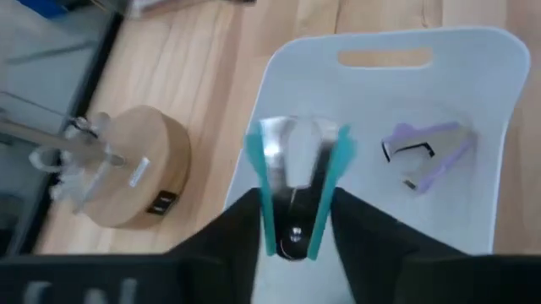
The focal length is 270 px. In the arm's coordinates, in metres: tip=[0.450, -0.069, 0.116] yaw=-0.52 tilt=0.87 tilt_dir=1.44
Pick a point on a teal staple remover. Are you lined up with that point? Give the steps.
Teal staple remover: pixel (325, 203)
Spot straight below the gripper: (298, 202)
Offset right in the image ≈ 0.013 m
Offset up in the image ≈ -0.004 m
Image right, in the arm's axes = (cos(yaw), sin(yaw)) = (cos(-0.52), sin(-0.52)) = (0.868, -0.497)
Image up, in the arm's axes = (-sin(yaw), cos(yaw)) = (0.497, 0.868)
Move = offset right · image right + offset up · image up = 0.013 · (0.868, -0.497) + (-0.004) · (0.497, 0.868) = (0.009, -0.010) m
New position = tip + move = (0.450, -0.069) + (0.009, -0.010) = (0.459, -0.079) m
Distance to move = √(0.009² + (-0.010)²) = 0.013 m
Lined up (within 0.02 m)? 0.013 < 0.02, so yes
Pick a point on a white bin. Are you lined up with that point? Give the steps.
White bin: pixel (507, 100)
Spot straight below the gripper: (298, 202)
Offset right in the image ≈ 0.098 m
Offset up in the image ≈ 0.055 m
Image right, in the arm's axes = (cos(yaw), sin(yaw)) = (cos(-0.52), sin(-0.52)) = (0.868, -0.497)
Image up, in the arm's axes = (-sin(yaw), cos(yaw)) = (0.497, 0.868)
Move = offset right · image right + offset up · image up = 0.098 · (0.868, -0.497) + 0.055 · (0.497, 0.868) = (0.112, -0.001) m
New position = tip + move = (0.450, -0.069) + (0.112, -0.001) = (0.562, -0.070) m
Distance to move = √(0.112² + (-0.001)²) = 0.112 m
Lined up (within 0.02 m)? 0.112 ≥ 0.02, so no
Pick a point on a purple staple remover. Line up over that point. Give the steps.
Purple staple remover: pixel (427, 152)
Spot straight below the gripper: (298, 202)
Offset right in the image ≈ 0.062 m
Offset up in the image ≈ 0.054 m
Image right, in the arm's axes = (cos(yaw), sin(yaw)) = (cos(-0.52), sin(-0.52)) = (0.868, -0.497)
Image up, in the arm's axes = (-sin(yaw), cos(yaw)) = (0.497, 0.868)
Move = offset right · image right + offset up · image up = 0.062 · (0.868, -0.497) + 0.054 · (0.497, 0.868) = (0.081, 0.016) m
New position = tip + move = (0.450, -0.069) + (0.081, 0.016) = (0.531, -0.053) m
Distance to move = √(0.081² + 0.016²) = 0.083 m
Lined up before the move (within 0.02 m)? 0.083 ≥ 0.02, so no
